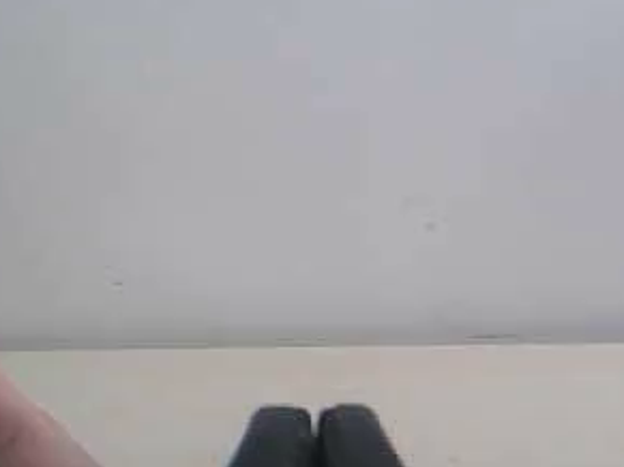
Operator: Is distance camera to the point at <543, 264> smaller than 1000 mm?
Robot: Yes.
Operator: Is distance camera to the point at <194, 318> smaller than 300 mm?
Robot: No.
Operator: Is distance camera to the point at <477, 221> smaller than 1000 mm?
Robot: Yes.
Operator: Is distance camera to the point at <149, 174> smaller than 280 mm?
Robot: No.
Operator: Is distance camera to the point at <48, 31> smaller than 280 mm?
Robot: No.
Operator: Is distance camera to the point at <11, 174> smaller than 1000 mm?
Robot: Yes.
